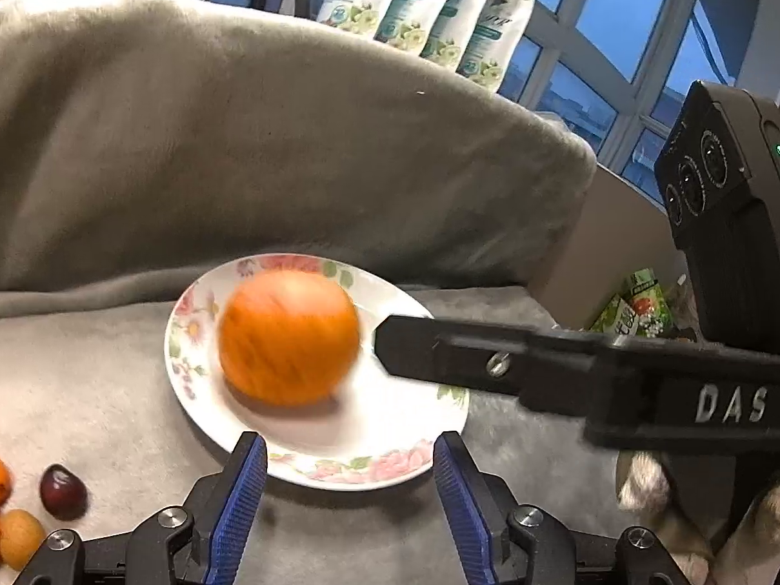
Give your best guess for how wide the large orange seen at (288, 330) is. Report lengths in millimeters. 67 mm or so.
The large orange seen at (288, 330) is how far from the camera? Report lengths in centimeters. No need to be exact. 17 cm from the camera.
